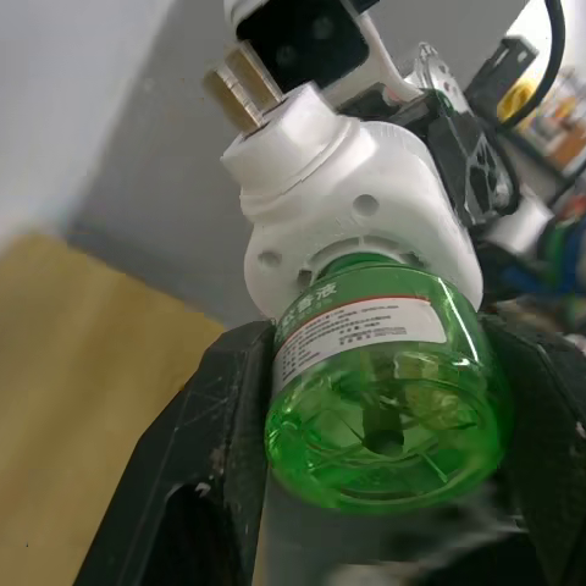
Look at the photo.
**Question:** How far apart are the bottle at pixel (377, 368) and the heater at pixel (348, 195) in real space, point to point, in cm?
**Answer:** 4.4 centimetres

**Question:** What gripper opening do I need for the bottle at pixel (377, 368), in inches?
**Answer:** 1.3 inches

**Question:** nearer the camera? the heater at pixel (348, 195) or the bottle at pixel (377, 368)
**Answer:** the bottle

